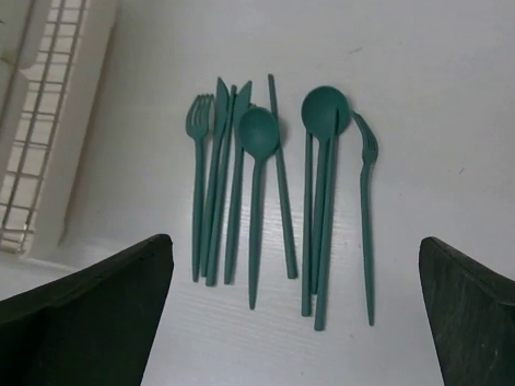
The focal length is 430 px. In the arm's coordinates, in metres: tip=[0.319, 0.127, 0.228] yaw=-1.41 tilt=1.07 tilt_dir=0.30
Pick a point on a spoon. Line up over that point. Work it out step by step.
Spoon: pixel (260, 136)
Going straight down, the gripper lands at: (370, 260)
Error right in the image ≈ -0.095 m
Error up in the image ≈ 0.111 m
Image right, in the arm's axes = (cos(yaw), sin(yaw)) = (cos(-1.41), sin(-1.41)) = (0.160, -0.987)
Image up, in the arm's axes = (-sin(yaw), cos(yaw)) = (0.987, 0.160)
Move = error right × image right + error up × image up = -0.095 × (0.160, -0.987) + 0.111 × (0.987, 0.160) = (0.094, 0.112) m
Goal = tip + move = (0.319, 0.127) + (0.094, 0.112) = (0.413, 0.239) m
Distance to move = √(0.094² + 0.112²) = 0.146 m
Already lined up (within 0.02 m)? 0.146 ≥ 0.02, so no
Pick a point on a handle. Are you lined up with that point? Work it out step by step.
Handle: pixel (255, 218)
Going straight down, the gripper lands at: (370, 260)
Error right in the image ≈ -0.100 m
Error up in the image ≈ 0.038 m
Image right, in the arm's axes = (cos(yaw), sin(yaw)) = (cos(-1.41), sin(-1.41)) = (0.160, -0.987)
Image up, in the arm's axes = (-sin(yaw), cos(yaw)) = (0.987, 0.160)
Move = error right × image right + error up × image up = -0.100 × (0.160, -0.987) + 0.038 × (0.987, 0.160) = (0.022, 0.105) m
Goal = tip + move = (0.319, 0.127) + (0.022, 0.105) = (0.341, 0.232) m
Distance to move = √(0.022² + 0.105²) = 0.107 m
Lined up (within 0.02 m)? 0.107 ≥ 0.02, so no
